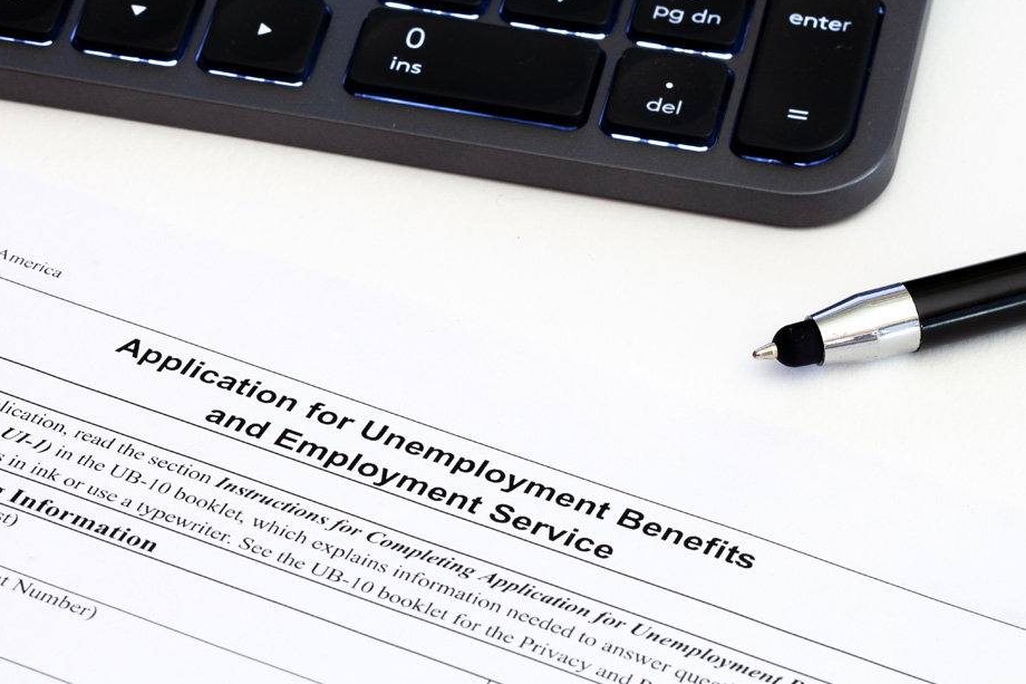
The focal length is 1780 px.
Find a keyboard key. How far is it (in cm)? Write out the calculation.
Position in the image: (474, 67)
Edge pixels: (355, 51), (596, 82)
Size in the image = √((596 − 355)² + (82 − 51)²) = 243 px
Actual size ≈ 3.5 cm
Depth = focal length × actual size ÷ size in the image = 1780 × 3.5 ÷ 243 = 25.6 cm
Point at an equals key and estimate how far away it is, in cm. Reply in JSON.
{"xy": [807, 73], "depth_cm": 25.0}
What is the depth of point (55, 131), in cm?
26.5
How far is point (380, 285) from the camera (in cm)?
24.9
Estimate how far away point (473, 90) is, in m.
0.254
